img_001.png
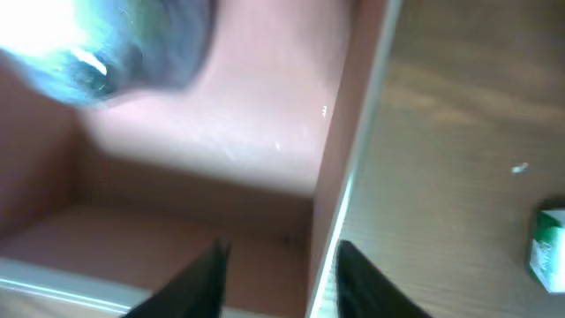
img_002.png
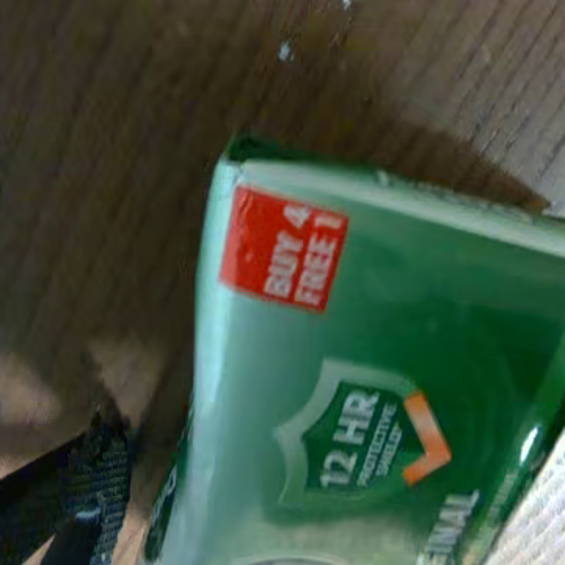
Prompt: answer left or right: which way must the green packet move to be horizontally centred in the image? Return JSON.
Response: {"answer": "left"}

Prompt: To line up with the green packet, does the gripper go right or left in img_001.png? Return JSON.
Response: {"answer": "right"}

